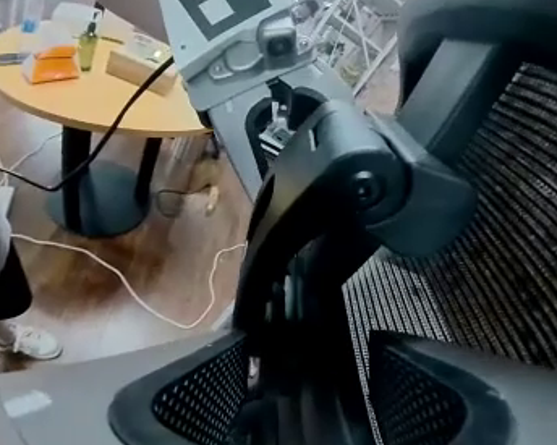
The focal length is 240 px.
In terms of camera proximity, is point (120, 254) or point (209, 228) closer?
point (120, 254)

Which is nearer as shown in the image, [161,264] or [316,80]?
[316,80]

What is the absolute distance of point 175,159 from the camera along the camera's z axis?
1.629 m

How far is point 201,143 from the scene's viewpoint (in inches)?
66.79

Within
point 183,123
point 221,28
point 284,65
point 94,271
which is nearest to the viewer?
point 221,28

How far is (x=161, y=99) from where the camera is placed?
27.84 inches

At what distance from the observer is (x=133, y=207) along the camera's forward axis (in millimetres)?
1207

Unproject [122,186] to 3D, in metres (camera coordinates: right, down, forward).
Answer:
(-0.857, -0.187, 1.233)

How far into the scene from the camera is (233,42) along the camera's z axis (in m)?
0.146

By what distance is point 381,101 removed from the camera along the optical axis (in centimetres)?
150.7

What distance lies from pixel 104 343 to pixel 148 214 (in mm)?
683

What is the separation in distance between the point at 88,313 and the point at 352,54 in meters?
2.416

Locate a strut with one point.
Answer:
(329, 209)

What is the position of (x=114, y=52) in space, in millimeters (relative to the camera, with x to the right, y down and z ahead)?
(-524, -515, 599)

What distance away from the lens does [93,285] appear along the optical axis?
89.3 centimetres

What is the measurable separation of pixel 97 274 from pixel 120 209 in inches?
14.27

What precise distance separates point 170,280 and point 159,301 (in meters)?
0.119

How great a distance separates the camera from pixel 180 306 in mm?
1047
